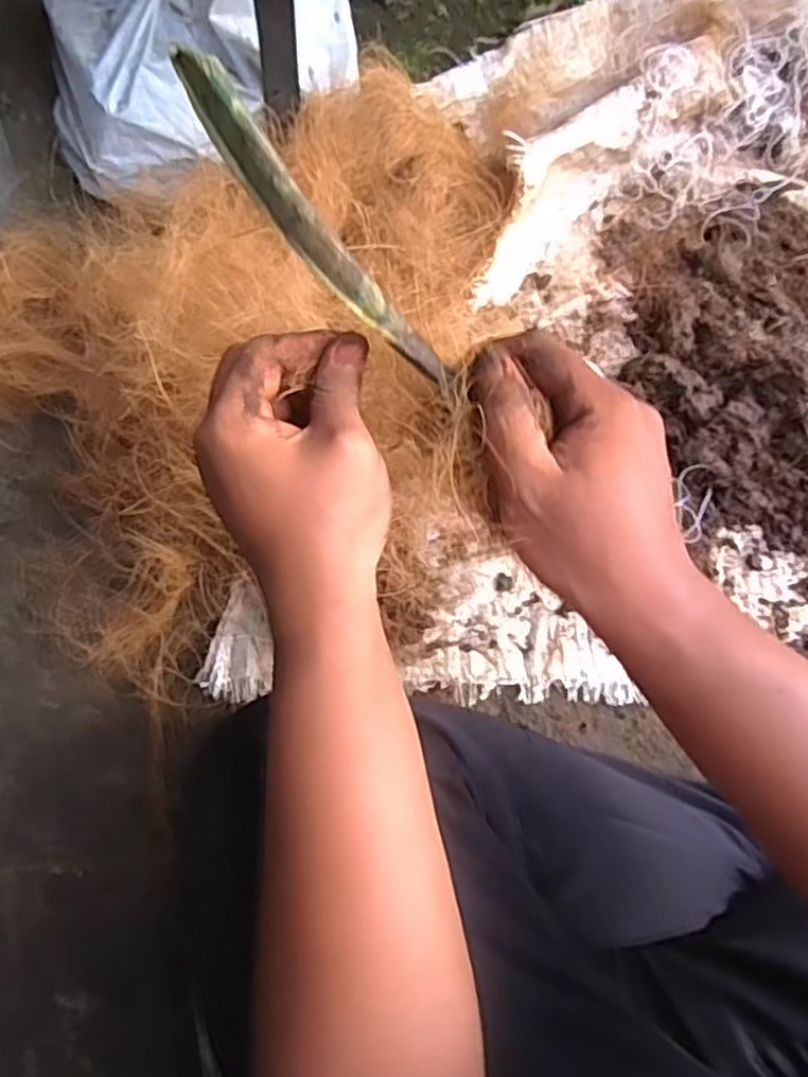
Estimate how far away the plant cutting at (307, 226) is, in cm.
30.0
